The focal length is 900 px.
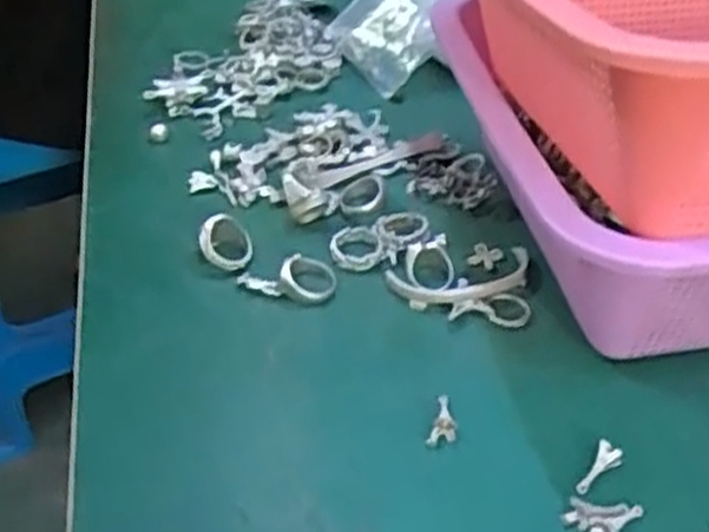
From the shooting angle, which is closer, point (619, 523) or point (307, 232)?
point (619, 523)

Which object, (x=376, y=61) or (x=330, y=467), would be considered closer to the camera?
(x=330, y=467)

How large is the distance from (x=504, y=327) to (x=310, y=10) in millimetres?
310

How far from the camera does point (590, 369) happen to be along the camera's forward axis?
360mm

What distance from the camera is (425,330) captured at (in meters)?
0.376

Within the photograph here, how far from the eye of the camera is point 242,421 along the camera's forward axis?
340 mm

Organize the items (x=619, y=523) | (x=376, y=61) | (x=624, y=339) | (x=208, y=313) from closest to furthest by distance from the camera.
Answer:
(x=619, y=523)
(x=624, y=339)
(x=208, y=313)
(x=376, y=61)

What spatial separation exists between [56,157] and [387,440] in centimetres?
77.2

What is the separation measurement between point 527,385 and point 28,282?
1220mm

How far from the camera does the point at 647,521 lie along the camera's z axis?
0.306m

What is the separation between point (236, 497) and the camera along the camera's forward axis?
0.312 metres

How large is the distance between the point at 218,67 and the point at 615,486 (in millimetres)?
339

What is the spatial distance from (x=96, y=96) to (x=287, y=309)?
0.242m

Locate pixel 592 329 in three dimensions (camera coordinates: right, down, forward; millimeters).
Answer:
(91, 24, 345)

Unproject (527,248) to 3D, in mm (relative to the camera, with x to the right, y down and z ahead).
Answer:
(79, -8, 412)

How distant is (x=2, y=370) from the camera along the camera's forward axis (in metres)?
1.166

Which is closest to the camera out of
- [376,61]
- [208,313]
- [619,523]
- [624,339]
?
[619,523]

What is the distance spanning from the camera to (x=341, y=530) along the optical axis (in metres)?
0.306

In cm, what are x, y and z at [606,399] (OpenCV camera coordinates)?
(9.6, 5.1, 34.8)

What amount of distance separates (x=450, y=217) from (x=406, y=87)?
122 millimetres

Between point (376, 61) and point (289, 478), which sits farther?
point (376, 61)

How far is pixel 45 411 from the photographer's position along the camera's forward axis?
120.7cm

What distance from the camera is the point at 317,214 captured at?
1.405ft
